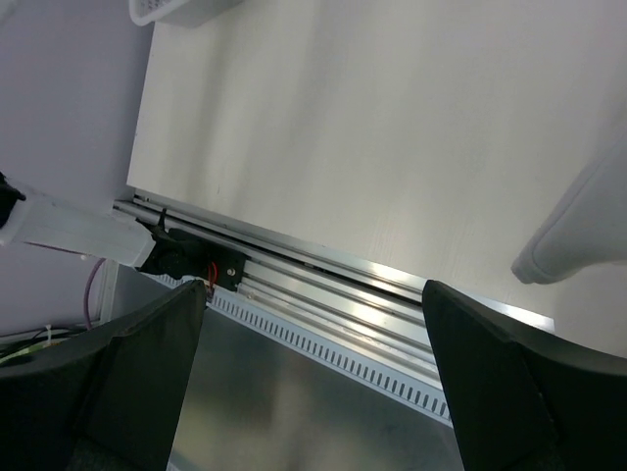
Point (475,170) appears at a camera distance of 18.8 in.
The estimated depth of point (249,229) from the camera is 26.2 in.
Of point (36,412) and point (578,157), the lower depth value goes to point (36,412).
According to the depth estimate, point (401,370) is 20.5 in from the camera.
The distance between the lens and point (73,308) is 33.0 in.
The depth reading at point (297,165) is 24.1 in.
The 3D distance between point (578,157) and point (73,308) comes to 37.7 in.
